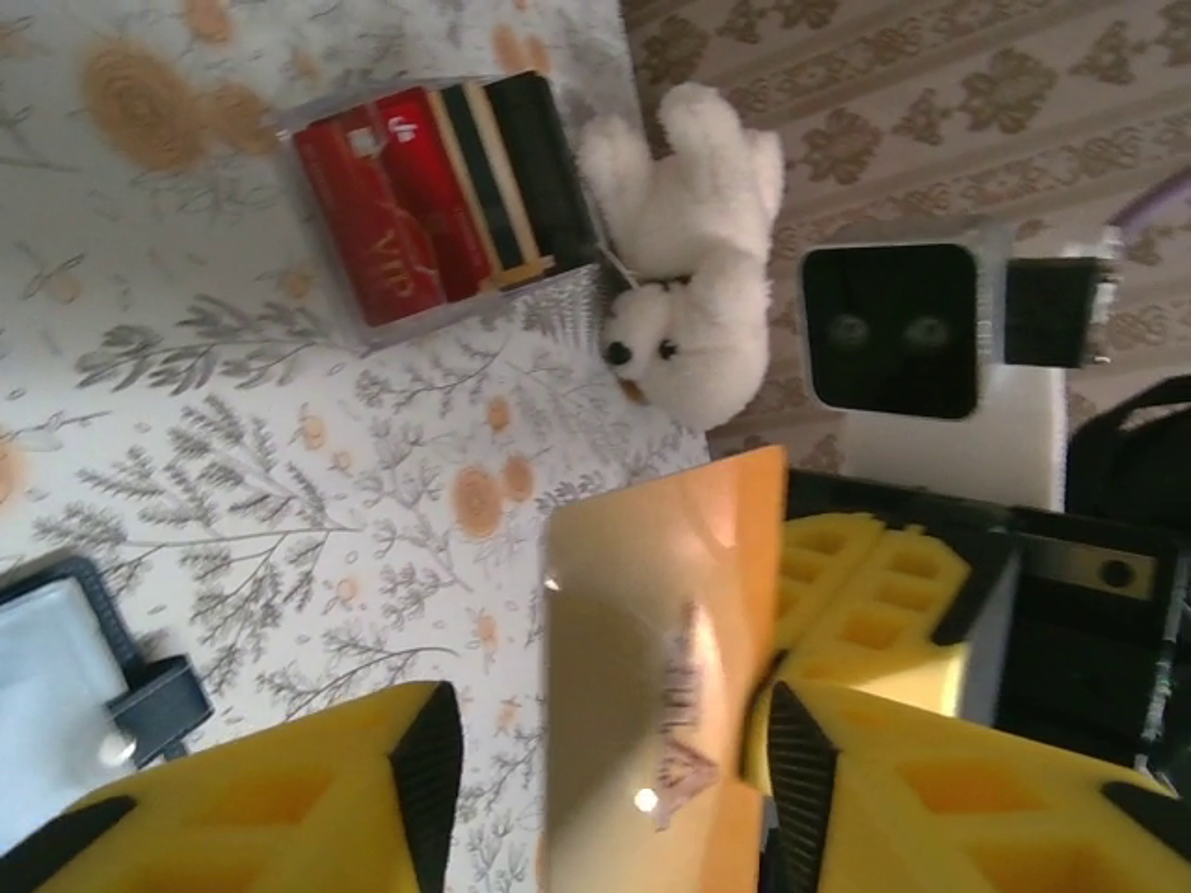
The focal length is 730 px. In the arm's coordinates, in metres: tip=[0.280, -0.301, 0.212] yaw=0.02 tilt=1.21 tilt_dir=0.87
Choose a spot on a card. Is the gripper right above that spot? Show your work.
Card: pixel (652, 689)
Going straight down, the gripper lands at: (615, 712)
Gap right in the picture ≈ 0.001 m
Gap up in the picture ≈ 0.003 m
Picture right, in the arm's axes = (cos(yaw), sin(yaw)) = (cos(0.02), sin(0.02)) = (1.000, 0.020)
Picture up, in the arm's axes = (-sin(yaw), cos(yaw)) = (-0.020, 1.000)
Move = gap right * picture right + gap up * picture up = 0.001 * (1.000, 0.020) + 0.003 * (-0.020, 1.000) = (0.001, 0.003) m
New position = tip + move = (0.280, -0.301) + (0.001, 0.003) = (0.281, -0.298) m
Length of the move = sqrt(0.001^2 + 0.003^2) = 0.003 m
Lined up (within 0.02 m)? 0.003 < 0.02, so yes
